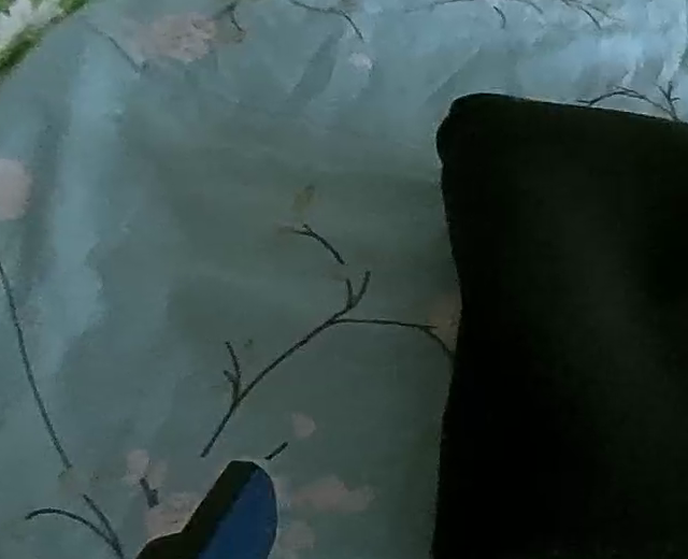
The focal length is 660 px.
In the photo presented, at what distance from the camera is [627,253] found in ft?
0.631

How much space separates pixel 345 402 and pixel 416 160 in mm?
131

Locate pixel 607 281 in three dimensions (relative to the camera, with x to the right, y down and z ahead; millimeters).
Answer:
(79, 0, 188)

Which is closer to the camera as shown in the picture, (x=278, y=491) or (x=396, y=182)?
(x=278, y=491)

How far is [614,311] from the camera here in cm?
18.2

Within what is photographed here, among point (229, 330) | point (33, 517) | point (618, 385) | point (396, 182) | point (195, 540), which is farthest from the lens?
point (396, 182)

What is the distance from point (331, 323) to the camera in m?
0.252

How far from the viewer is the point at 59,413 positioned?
0.776ft

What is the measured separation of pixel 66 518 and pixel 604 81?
0.341 meters

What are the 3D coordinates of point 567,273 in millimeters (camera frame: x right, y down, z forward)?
(66, -2, 190)

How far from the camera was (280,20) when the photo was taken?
39.2 cm

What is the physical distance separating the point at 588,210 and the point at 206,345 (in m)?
0.149

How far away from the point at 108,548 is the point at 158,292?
107 mm

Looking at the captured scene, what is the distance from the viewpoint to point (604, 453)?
0.531ft

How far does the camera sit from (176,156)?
0.322 metres

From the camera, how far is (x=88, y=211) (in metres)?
0.299

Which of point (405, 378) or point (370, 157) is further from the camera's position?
point (370, 157)
